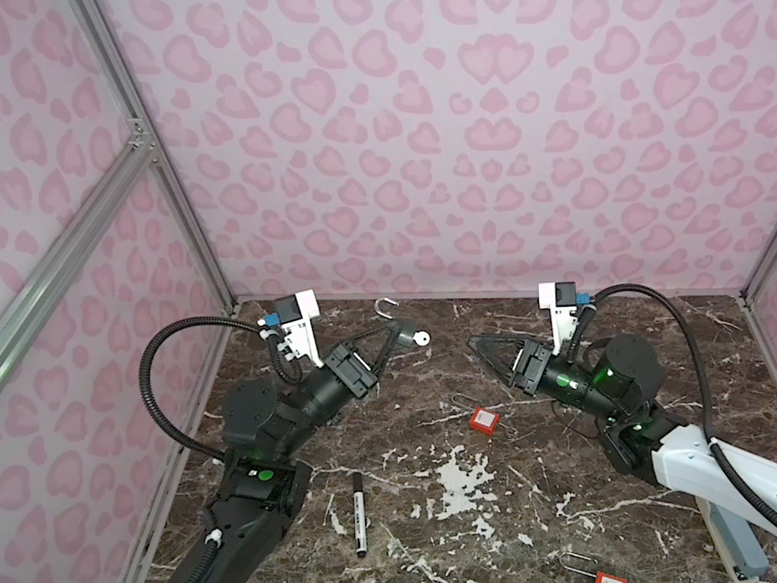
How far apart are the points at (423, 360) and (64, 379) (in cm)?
59.2
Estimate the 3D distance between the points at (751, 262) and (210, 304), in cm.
119.6
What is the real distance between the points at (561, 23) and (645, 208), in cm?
39.9
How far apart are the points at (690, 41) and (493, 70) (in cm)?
31.3
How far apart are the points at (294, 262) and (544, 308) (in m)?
0.711
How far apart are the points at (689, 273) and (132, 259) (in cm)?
111.3
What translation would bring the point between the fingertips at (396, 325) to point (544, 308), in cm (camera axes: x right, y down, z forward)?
18.3, -2.2, 0.5
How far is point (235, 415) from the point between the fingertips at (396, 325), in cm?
21.9
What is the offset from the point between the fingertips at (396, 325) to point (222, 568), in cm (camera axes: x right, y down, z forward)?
-13.4, 22.3, -18.6
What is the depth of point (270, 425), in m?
0.542
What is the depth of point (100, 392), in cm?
86.4
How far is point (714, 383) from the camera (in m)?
1.082
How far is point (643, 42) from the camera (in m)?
0.874
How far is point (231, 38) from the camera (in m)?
0.860
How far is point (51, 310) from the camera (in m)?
0.709
